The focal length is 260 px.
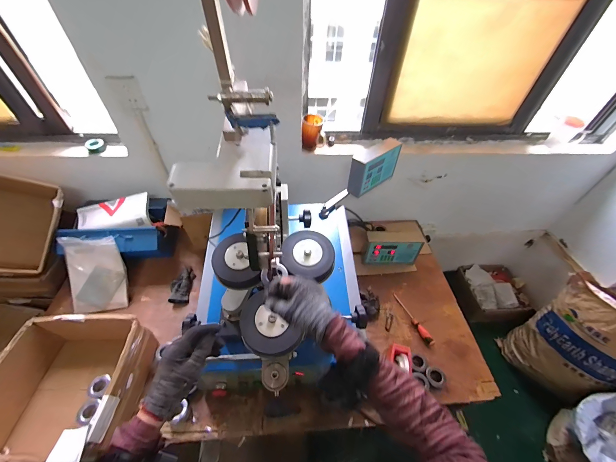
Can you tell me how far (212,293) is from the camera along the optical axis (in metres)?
0.799

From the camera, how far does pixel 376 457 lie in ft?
3.429

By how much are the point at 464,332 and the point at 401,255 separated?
1.147 feet

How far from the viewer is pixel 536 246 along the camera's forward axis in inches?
57.66

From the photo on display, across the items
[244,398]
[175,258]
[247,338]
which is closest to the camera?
[247,338]

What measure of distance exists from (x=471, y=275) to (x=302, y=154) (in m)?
1.346

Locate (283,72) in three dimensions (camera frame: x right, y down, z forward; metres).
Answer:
(-0.078, -0.497, 0.818)

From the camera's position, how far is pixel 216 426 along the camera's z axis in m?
0.754

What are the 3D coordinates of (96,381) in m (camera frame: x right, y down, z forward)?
(-0.614, 0.438, 0.760)

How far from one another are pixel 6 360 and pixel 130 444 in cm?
66.2

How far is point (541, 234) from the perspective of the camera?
1.434 meters

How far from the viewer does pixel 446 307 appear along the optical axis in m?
0.994

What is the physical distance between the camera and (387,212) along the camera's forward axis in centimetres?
125.4

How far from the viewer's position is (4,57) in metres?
0.844

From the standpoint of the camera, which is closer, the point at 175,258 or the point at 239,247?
the point at 239,247

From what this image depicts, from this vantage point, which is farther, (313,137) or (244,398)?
(313,137)

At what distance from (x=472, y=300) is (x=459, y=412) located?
1.905 feet

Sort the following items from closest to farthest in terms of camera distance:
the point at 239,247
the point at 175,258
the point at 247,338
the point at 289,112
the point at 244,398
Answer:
the point at 247,338
the point at 239,247
the point at 244,398
the point at 289,112
the point at 175,258

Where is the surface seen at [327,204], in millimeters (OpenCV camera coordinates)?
(73, -97, 960)

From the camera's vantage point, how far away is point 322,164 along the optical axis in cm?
105.3

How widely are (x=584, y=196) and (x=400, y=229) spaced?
3.000ft

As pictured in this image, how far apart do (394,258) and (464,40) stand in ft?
2.640

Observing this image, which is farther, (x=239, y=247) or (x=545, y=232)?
(x=545, y=232)
